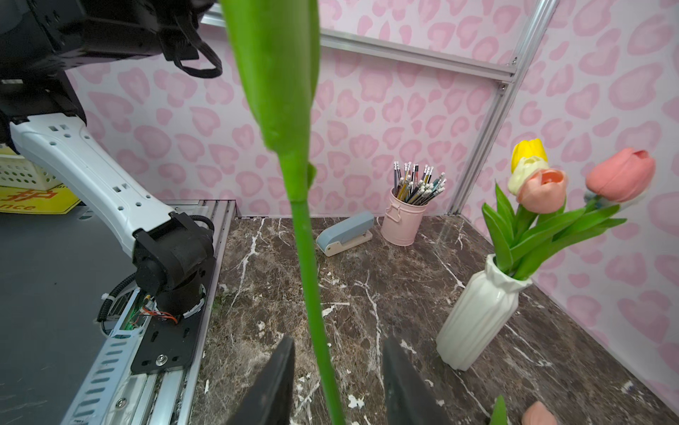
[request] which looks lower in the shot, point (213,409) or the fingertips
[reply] point (213,409)
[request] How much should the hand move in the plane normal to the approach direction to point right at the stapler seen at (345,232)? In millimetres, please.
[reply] 15 mm right, 186 mm down
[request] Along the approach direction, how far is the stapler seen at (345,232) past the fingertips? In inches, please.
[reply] 15.6 in
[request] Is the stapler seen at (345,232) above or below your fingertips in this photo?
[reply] above
